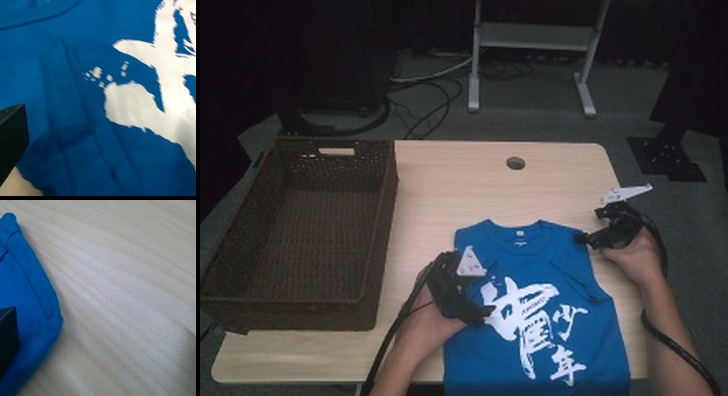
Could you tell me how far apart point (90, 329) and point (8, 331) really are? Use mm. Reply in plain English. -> Somewhere around 42 mm.
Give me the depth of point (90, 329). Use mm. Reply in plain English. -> About 102 mm from the camera.
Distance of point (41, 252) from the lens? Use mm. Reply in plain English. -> Approximately 127 mm.
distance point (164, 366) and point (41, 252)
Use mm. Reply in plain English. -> Approximately 100 mm.
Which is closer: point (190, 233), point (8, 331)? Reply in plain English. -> Point (8, 331) sits closer.
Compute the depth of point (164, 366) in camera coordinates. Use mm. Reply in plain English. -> Close to 93 mm.
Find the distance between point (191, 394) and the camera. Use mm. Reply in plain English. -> Estimated at 88 mm.
